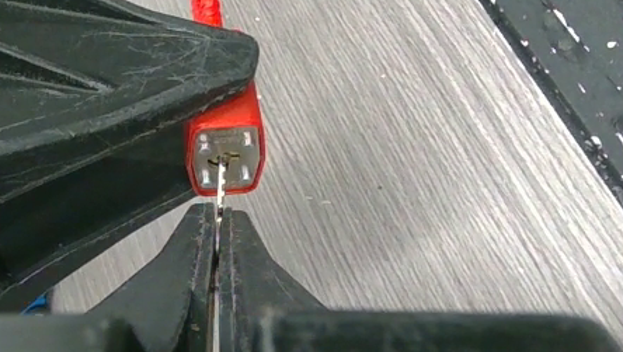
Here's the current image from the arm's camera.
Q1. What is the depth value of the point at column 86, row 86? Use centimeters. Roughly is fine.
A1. Close to 13 centimetres.

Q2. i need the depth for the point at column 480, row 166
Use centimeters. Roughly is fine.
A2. Roughly 30 centimetres.

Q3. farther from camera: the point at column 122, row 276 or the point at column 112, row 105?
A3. I'd go with the point at column 122, row 276.

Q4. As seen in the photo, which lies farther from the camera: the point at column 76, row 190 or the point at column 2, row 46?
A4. It's the point at column 76, row 190.

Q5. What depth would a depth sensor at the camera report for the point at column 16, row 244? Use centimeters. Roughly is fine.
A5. Approximately 15 centimetres.

